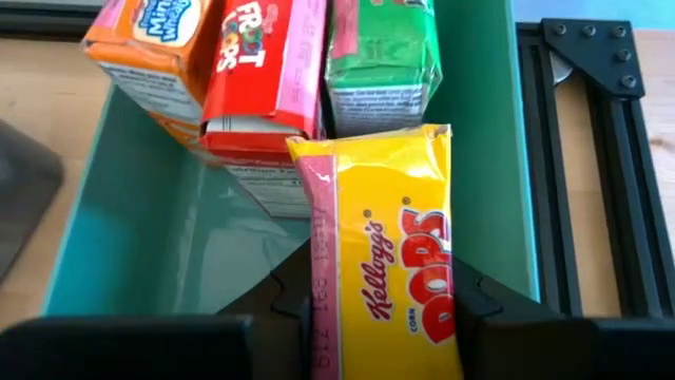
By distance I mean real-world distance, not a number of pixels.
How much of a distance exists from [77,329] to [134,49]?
0.390 feet

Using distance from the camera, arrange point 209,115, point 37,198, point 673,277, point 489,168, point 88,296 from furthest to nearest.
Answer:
point 37,198
point 673,277
point 88,296
point 489,168
point 209,115

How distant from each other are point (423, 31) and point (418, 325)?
95 millimetres

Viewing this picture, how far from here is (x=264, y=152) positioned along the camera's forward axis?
120mm

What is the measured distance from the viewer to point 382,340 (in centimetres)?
6.7

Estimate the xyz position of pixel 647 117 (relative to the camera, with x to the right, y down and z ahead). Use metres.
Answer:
(0.220, -0.050, 0.239)

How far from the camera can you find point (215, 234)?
22.2 cm

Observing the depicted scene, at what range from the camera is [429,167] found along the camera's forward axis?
0.237 ft

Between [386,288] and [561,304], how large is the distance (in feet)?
0.61

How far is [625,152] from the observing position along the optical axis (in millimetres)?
218

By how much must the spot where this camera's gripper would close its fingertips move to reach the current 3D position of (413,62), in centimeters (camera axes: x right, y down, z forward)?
(1.5, -6.0, 0.3)

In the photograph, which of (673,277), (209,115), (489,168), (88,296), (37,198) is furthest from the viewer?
(37,198)

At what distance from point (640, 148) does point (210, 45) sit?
0.854ft

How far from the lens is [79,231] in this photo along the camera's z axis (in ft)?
0.51

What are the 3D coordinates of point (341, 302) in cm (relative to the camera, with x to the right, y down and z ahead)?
(0.1, 2.3, 6.9)

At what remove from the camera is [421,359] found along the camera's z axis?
6.6 centimetres

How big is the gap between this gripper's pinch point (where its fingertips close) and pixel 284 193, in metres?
0.07

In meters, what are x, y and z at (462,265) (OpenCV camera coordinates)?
(0.029, 0.018, 0.079)

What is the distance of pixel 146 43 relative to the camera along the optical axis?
122mm

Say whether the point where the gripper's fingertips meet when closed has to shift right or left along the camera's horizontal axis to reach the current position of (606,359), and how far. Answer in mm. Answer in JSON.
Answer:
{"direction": "right", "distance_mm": 18}

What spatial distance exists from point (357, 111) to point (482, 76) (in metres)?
0.07

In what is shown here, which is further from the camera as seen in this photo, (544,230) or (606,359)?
(544,230)

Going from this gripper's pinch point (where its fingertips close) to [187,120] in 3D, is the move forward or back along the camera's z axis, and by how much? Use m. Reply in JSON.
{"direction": "forward", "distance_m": 0.049}

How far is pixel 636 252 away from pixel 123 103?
301mm

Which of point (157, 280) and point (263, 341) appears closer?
point (263, 341)

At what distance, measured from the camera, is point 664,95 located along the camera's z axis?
24.4 cm

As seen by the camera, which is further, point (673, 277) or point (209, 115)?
point (673, 277)
